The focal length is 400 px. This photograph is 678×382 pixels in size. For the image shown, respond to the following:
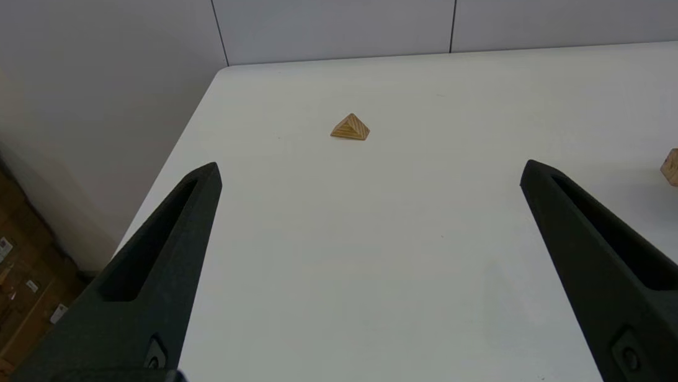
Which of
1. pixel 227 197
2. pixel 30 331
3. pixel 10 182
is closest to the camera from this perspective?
pixel 227 197

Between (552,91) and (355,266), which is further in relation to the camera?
(552,91)

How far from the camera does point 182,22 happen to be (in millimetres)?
686

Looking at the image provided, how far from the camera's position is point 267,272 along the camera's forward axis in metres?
0.364

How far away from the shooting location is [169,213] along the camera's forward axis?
0.095 metres

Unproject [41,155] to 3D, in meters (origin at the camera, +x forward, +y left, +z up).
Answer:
(0.941, 0.694, 0.082)

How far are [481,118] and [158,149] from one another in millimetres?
667

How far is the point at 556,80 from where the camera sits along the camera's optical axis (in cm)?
60.1

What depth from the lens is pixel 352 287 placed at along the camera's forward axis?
1.134 ft

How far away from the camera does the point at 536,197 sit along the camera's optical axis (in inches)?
4.62

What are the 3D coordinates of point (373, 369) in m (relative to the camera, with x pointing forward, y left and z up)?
(0.290, -0.025, -0.130)

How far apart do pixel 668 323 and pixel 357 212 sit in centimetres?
35.1

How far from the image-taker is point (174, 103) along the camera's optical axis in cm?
79.0

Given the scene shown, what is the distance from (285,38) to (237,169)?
0.325m

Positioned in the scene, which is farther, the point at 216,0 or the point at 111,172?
the point at 111,172

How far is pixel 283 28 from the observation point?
690 millimetres

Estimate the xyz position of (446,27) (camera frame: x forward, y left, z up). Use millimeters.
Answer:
(680, -184, 281)

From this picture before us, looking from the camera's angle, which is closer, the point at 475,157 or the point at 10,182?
the point at 475,157

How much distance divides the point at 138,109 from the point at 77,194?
14.98 inches

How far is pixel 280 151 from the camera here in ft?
1.662

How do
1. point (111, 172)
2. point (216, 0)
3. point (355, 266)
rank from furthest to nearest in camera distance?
1. point (111, 172)
2. point (216, 0)
3. point (355, 266)
